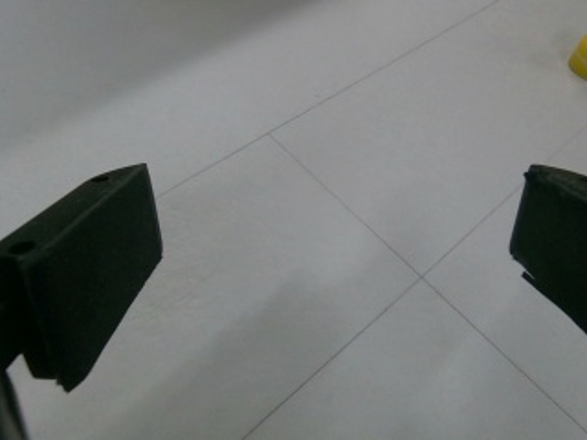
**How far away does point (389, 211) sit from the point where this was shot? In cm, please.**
16.0 cm

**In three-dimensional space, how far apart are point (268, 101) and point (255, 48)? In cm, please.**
4.2 cm

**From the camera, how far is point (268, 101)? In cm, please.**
19.3 cm

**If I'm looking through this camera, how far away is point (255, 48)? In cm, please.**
21.5 cm

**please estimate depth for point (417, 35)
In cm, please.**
22.2 cm

